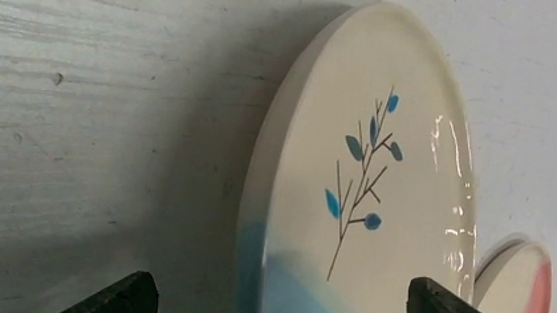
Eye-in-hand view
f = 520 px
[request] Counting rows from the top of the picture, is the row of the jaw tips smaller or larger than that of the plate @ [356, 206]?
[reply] Larger.
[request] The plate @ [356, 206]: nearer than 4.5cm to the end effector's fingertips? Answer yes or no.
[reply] No.
